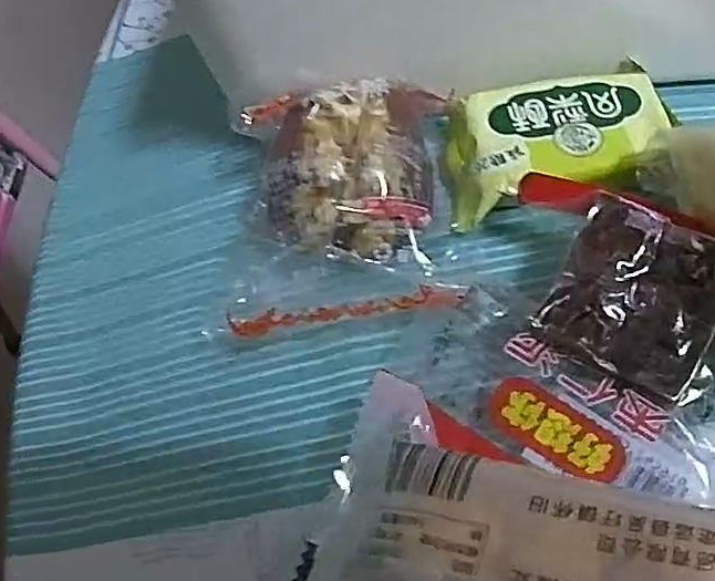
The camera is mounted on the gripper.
how far away is point [283, 336] from the camera in this shot
I need it in m. Reply in plain English.
Answer:
Seen from the camera, point [283, 336] lies at a depth of 0.185 meters.
how far away is point [484, 61] from the camera in this shot
I need it in m. Reply in plain English.
Answer:
Seen from the camera, point [484, 61] lies at a depth of 0.198 meters.
how far away is point [436, 302] from the camera in this shot
I need it in m. Reply in plain English.
Answer:
Seen from the camera, point [436, 302] lies at a depth of 0.165 meters.
how far away is point [622, 377] from the camera in this shot
I need it in m. Reply in plain English.
Answer:
Seen from the camera, point [622, 377] lies at a depth of 0.140 meters.
how far away is point [193, 349] from the camera in this shot
I need it in m. Reply in plain English.
Answer:
Seen from the camera, point [193, 349] lies at a depth of 0.192 meters.
how far away is point [607, 293] from the camera in this shot
I need it in m. Reply in plain English.
Answer:
Seen from the camera, point [607, 293] lies at a depth of 0.145 meters.
